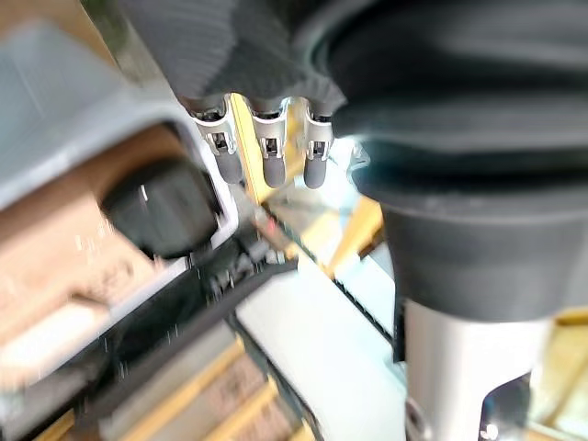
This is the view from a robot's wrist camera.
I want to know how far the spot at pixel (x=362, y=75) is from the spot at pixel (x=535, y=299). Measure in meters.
About 0.062 m
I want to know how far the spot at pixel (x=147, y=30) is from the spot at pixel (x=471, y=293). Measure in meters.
About 0.093 m
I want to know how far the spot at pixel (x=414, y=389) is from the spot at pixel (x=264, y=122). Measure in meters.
About 0.125 m
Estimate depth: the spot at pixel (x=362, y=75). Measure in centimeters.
About 5.4 cm
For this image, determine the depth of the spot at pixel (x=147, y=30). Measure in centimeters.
About 6.0 cm
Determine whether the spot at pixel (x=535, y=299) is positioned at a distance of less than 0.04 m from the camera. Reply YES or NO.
NO
